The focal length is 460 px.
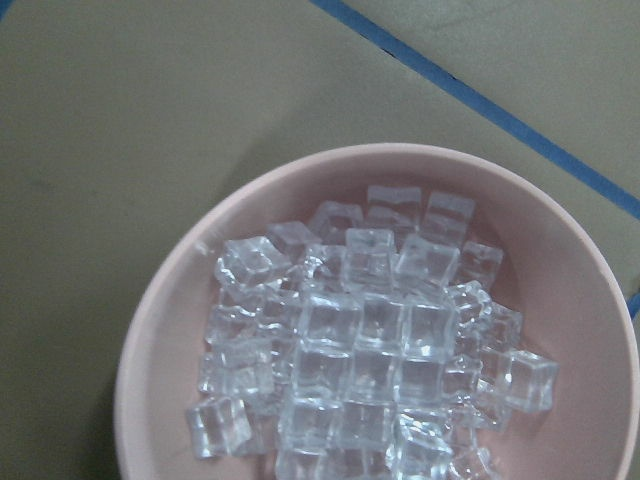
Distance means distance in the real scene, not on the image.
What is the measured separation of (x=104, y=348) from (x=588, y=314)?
245 mm

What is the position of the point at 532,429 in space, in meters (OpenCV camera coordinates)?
(0.103, 0.093, 0.224)

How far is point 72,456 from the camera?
26.0 centimetres

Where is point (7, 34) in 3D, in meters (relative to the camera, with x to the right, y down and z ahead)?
(-0.170, -0.111, 0.249)

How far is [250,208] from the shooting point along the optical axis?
7.28 inches

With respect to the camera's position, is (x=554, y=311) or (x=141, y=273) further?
(x=141, y=273)

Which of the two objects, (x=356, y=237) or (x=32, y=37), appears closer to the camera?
(x=356, y=237)

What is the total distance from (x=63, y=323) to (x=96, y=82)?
135mm

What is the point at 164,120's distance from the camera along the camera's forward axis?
25.8 centimetres

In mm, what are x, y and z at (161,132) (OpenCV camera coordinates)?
(-89, -59, 258)

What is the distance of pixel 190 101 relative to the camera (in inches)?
10.17

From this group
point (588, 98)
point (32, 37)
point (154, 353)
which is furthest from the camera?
point (588, 98)

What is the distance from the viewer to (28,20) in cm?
25.0

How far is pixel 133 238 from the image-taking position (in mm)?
258

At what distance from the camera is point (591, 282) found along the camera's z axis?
0.187 m

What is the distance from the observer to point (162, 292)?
167mm

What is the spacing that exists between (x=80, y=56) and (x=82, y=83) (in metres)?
0.015

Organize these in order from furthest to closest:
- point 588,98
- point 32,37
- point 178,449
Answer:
point 588,98
point 32,37
point 178,449

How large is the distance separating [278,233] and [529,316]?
129mm

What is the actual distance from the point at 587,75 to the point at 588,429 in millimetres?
201

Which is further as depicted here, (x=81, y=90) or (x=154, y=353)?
(x=81, y=90)

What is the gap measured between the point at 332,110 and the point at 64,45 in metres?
0.151

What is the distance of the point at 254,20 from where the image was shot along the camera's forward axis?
0.259 meters
